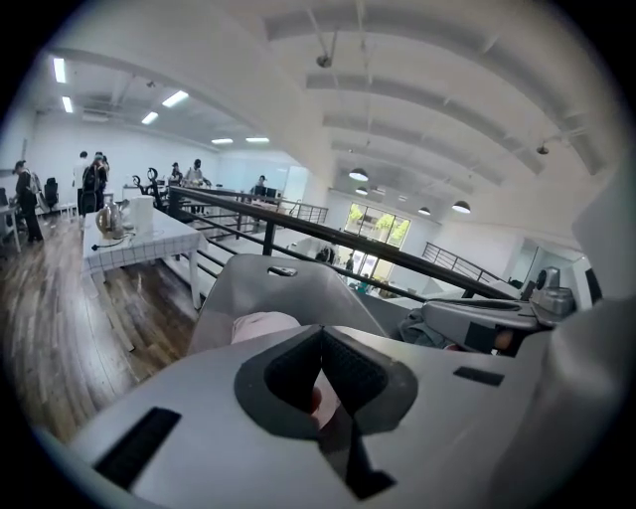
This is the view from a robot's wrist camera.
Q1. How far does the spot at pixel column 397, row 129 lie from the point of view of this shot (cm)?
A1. 315.0 cm.

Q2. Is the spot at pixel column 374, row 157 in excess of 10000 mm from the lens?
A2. No.

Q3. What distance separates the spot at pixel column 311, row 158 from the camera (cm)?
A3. 423.8 cm.

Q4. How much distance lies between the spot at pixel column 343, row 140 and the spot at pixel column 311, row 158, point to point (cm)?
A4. 154.6 cm.

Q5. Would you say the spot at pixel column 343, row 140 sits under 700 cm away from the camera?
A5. Yes.

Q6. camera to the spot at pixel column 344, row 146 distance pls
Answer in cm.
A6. 493.9 cm.

